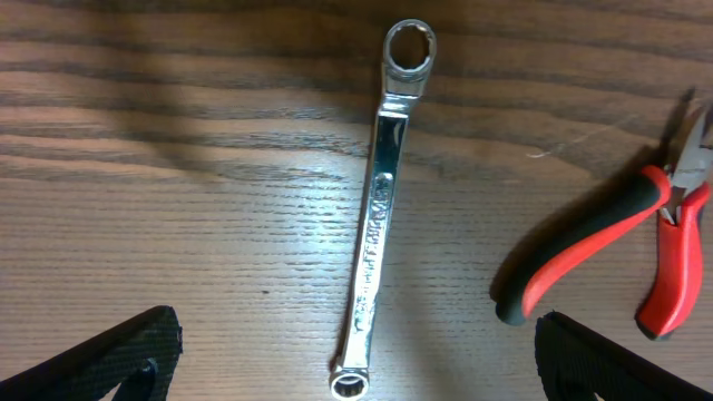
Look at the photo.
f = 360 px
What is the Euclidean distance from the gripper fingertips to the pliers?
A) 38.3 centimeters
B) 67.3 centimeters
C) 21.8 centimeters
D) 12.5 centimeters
D) 12.5 centimeters
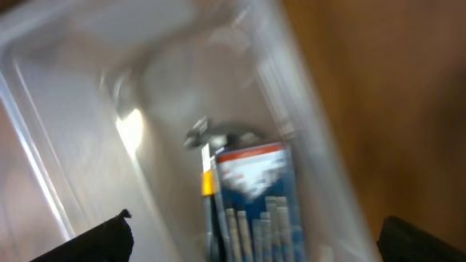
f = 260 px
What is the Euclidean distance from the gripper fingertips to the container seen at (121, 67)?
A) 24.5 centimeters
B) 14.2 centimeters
A) 24.5 centimeters
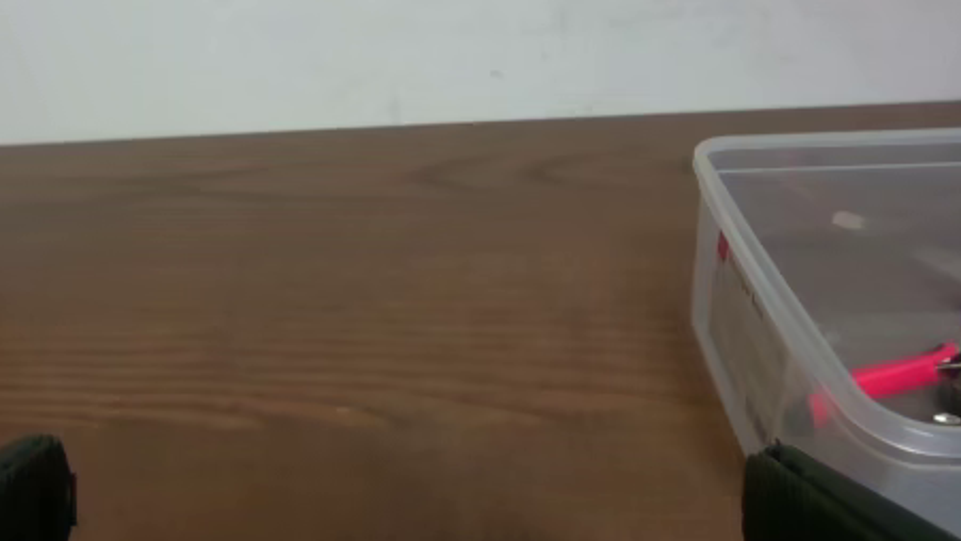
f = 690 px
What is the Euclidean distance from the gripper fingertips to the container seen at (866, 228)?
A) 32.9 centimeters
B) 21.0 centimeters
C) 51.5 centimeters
A) 32.9 centimeters
